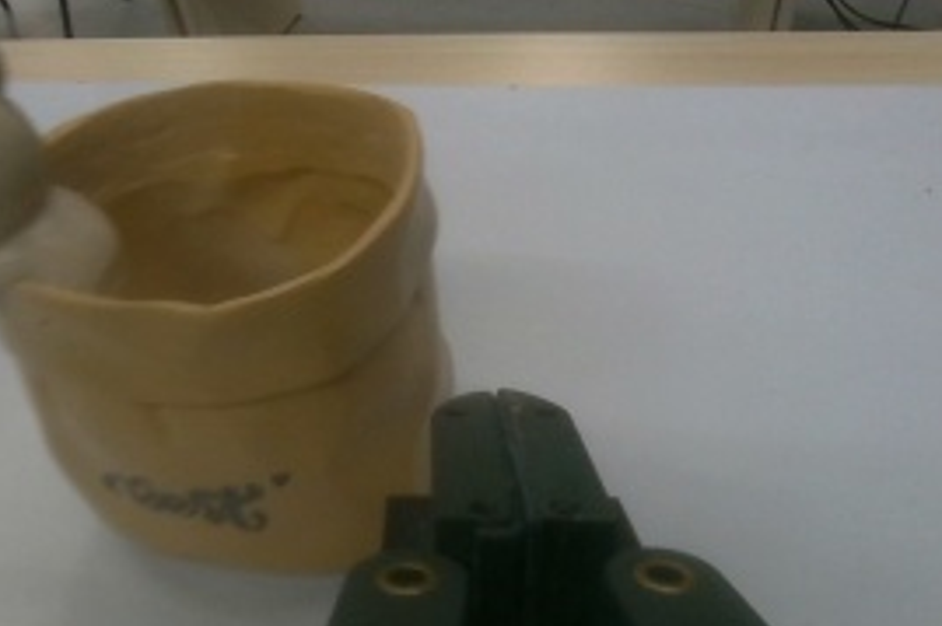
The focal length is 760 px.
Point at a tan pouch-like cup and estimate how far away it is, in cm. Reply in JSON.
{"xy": [239, 375], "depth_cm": 11.5}
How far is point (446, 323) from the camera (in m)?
0.21
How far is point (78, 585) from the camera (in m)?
0.17
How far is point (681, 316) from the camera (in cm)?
20.3
